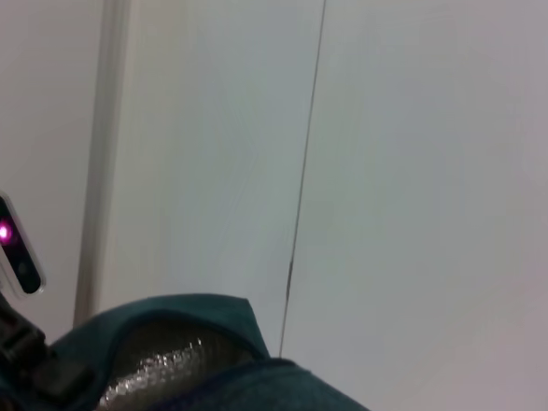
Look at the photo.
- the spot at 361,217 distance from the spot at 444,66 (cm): 15.8
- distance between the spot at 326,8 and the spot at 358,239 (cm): 23.6
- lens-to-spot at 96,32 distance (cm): 111.8
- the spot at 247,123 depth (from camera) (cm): 69.3
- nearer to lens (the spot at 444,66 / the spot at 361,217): spot at 444,66
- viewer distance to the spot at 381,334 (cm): 54.2
